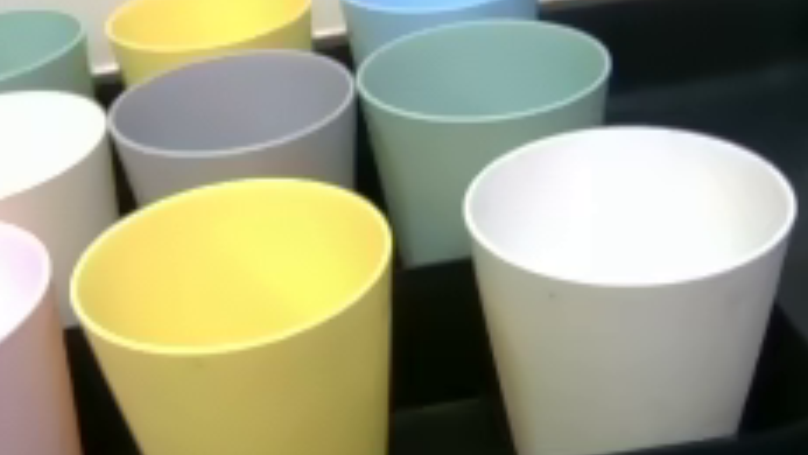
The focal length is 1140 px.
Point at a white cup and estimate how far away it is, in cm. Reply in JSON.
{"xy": [627, 215], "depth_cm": 29.0}
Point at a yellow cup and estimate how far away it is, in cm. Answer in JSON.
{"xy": [232, 285], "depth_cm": 29.4}
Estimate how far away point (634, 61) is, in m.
0.493
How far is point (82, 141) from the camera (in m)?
0.342
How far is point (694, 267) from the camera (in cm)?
28.7
